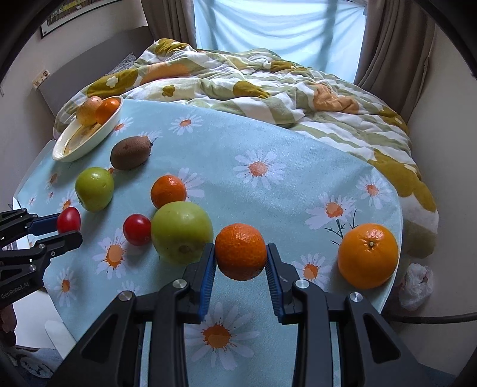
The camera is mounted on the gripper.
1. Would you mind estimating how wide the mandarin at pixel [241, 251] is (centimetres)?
Around 3.0 centimetres
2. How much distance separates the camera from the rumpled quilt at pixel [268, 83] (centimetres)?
Around 70.4 centimetres
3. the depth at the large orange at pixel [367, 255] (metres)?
Around 0.111 metres
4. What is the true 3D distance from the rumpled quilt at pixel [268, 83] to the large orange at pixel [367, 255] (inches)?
Around 33.0 inches
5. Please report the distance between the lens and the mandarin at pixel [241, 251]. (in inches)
Around 3.8 inches
